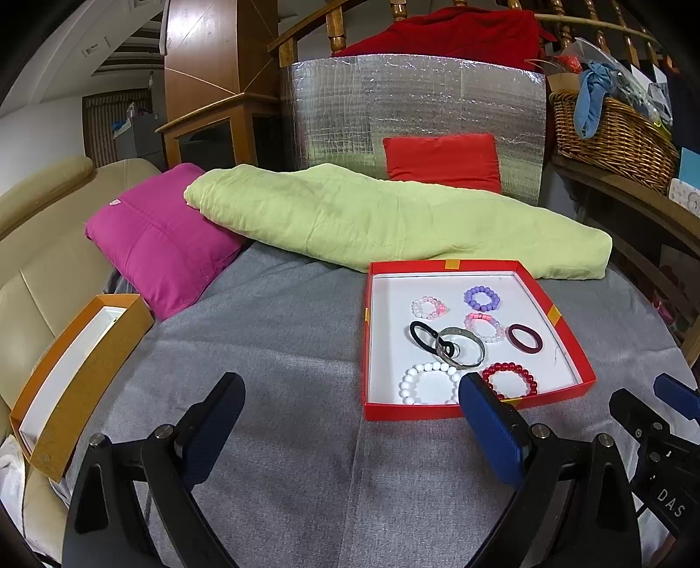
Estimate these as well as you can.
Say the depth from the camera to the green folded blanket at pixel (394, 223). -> Approx. 0.461 m
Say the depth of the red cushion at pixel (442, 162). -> Approx. 0.794 m
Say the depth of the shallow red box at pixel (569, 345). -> Approx. 0.254 m
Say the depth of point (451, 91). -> Approx. 0.695 m
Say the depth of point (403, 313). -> Approx. 0.362 m
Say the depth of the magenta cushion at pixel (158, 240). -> Approx. 0.413 m
